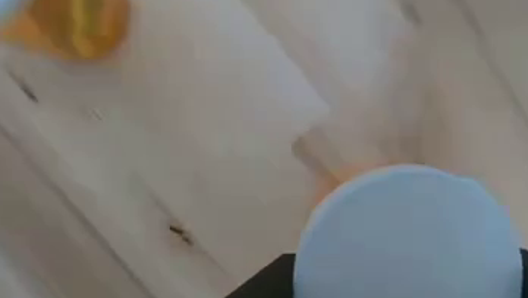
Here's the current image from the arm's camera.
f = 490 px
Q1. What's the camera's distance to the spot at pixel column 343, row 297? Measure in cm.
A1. 8.6

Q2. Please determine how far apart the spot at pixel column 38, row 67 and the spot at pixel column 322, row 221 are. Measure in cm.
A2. 14.6

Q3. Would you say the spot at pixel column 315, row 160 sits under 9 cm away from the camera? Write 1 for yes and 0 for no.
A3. 0

